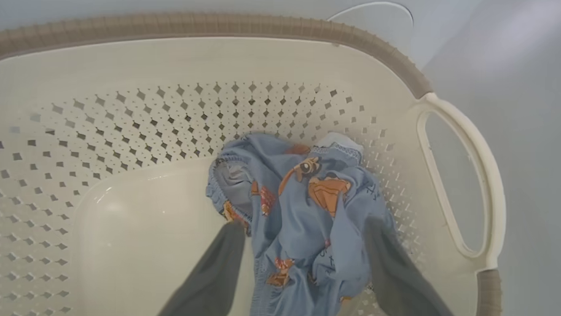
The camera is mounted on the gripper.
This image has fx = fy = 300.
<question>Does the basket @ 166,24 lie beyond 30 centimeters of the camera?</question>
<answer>No.</answer>
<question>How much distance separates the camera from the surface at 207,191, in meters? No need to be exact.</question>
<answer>0.29 meters.</answer>
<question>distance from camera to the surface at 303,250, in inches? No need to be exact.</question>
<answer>9 inches.</answer>
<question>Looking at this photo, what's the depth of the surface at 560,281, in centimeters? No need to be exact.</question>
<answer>29 centimeters.</answer>
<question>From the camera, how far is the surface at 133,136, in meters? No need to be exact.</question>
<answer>0.25 meters.</answer>
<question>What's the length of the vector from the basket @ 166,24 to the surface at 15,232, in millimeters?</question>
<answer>156 millimeters.</answer>
